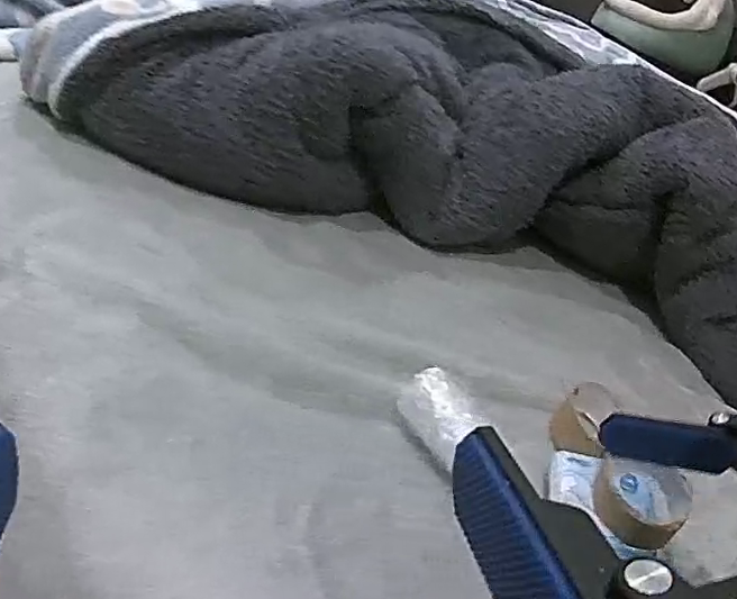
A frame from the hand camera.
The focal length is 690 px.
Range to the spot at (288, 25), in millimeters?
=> 506 millimeters, roughly.
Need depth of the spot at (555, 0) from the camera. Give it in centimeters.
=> About 239.0 centimeters from the camera.
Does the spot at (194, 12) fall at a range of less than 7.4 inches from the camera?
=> Nope
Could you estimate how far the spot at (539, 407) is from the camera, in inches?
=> Its depth is about 15.2 inches.
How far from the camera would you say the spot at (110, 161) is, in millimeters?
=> It's roughly 466 millimeters from the lens.
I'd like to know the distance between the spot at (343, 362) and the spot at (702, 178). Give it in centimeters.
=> Roughly 29.2 centimeters in a straight line.
